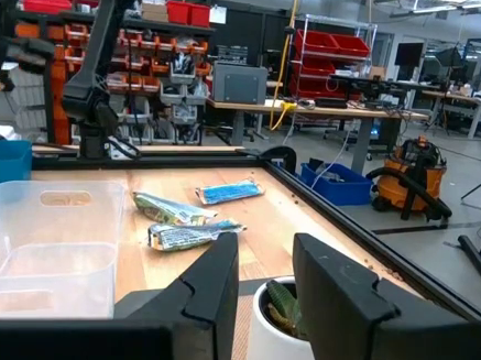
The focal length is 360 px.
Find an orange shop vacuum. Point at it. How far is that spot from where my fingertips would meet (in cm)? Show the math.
Where the fingertips would meet: pixel (266, 246), depth ~ 10.9 cm
Orange shop vacuum: pixel (412, 173), depth ~ 263.0 cm
Forward = object depth - fingertip depth = 263.0 - 10.9 = 252.1 cm
Right of the fingertips ~ 132.3 cm
Down from the fingertips ~ -11.2 cm
Distance = sqrt(forward**2 + right**2 + down**2) = sqrt(252.1**2 + 132.3**2 + (-11.2)**2) = 284.9 cm
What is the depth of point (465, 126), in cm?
533.2
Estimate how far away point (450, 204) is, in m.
3.10
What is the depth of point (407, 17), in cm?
491.9
